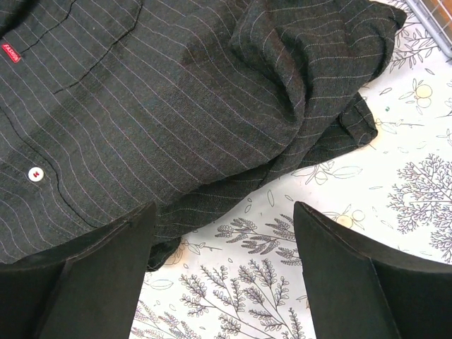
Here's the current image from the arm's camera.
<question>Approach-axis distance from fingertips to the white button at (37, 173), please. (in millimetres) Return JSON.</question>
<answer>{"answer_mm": 57}</answer>
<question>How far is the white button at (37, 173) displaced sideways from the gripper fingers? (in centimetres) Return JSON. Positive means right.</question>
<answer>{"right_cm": -14.8}</answer>
